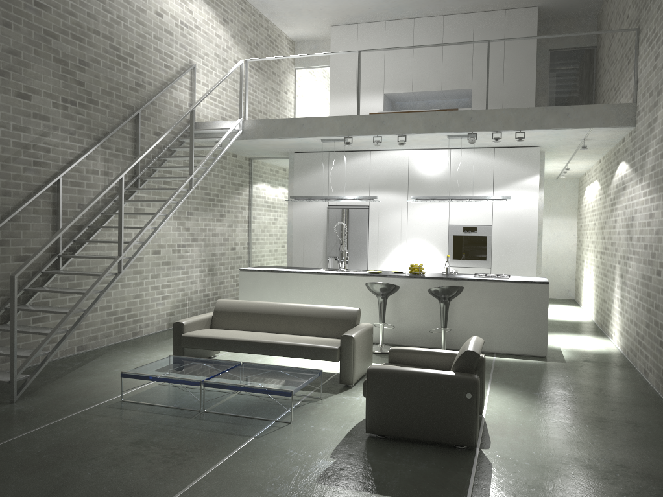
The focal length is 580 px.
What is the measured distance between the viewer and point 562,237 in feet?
47.1

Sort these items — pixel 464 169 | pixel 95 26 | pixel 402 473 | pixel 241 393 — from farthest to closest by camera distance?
pixel 464 169 > pixel 95 26 > pixel 241 393 > pixel 402 473

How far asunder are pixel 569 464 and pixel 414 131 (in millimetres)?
5362

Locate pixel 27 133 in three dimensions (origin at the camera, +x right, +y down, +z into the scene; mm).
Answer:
(-3301, -1254, 6247)

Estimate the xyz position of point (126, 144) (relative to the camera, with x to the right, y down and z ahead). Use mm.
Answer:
(-2790, -1420, 7818)

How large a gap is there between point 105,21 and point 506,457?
22.5 feet

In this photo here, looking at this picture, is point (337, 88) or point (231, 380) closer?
point (231, 380)

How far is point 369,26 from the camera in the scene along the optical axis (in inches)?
477

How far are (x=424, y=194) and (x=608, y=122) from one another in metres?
3.11

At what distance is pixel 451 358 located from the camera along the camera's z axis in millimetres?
4957

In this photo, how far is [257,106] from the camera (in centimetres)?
1166

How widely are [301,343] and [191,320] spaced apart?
4.69ft

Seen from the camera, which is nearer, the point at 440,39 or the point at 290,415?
the point at 290,415

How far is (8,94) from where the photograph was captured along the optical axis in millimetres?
6004

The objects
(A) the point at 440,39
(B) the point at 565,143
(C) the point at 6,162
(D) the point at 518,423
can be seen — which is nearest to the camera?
(D) the point at 518,423

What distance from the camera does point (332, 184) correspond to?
10211 millimetres

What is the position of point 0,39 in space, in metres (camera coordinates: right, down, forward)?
(-3.39, -2.14, 5.89)

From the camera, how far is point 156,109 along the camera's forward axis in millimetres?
8432

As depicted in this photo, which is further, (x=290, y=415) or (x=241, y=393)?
(x=241, y=393)

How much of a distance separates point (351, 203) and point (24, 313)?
18.2 ft

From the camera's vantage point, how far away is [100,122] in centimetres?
733

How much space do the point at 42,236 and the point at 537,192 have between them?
7.11m

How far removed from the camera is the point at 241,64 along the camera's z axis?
9.03 metres
